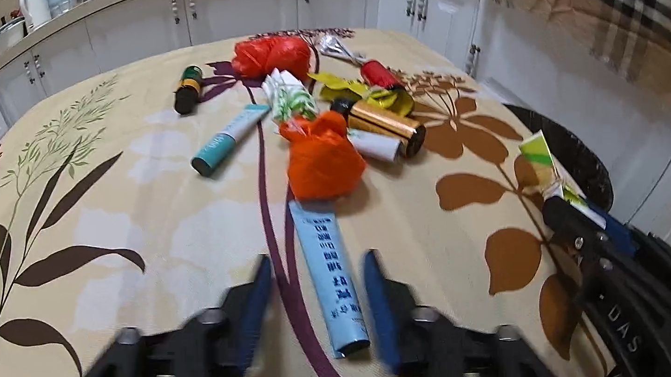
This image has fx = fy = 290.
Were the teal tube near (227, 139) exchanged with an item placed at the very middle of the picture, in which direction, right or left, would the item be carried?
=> left
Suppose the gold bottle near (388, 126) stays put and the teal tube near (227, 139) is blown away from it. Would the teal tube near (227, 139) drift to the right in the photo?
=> no
